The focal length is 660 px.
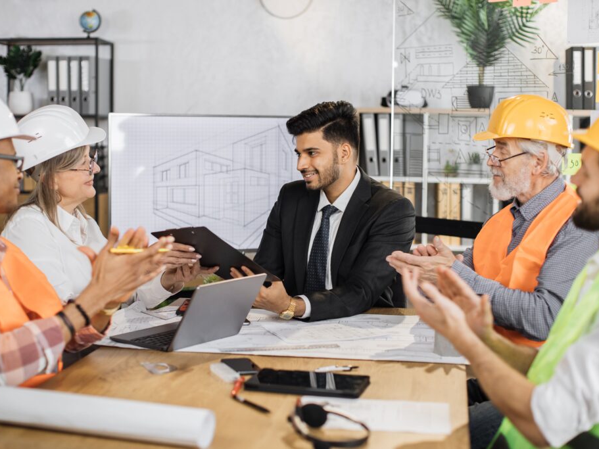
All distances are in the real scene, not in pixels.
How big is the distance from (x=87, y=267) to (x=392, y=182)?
205cm

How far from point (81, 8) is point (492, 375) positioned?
14.3 ft

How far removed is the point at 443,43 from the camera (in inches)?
141

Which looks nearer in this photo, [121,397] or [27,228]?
[121,397]

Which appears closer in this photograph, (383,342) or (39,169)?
(383,342)

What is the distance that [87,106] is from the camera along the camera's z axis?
4.48 metres

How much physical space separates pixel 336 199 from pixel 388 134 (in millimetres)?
1585

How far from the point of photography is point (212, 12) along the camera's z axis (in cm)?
457

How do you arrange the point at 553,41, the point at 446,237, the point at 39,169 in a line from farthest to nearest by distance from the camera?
1. the point at 446,237
2. the point at 553,41
3. the point at 39,169

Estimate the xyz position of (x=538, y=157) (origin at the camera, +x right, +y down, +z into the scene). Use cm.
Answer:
(79, -22, 221)

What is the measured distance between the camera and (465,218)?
371 cm

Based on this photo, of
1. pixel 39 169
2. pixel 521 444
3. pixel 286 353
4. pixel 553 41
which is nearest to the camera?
pixel 521 444

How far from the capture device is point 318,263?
99.6 inches

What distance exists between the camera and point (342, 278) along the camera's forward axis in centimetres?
242

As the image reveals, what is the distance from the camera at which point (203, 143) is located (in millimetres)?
3838

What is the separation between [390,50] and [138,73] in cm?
177

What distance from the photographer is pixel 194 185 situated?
12.6 feet

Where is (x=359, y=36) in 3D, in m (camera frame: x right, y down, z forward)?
(0.40, -1.27, 4.48)

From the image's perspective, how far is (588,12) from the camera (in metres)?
3.26

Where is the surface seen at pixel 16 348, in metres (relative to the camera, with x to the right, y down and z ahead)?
(-0.56, 0.25, 1.30)

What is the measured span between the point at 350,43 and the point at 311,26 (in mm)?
284

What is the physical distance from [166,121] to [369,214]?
5.76 ft
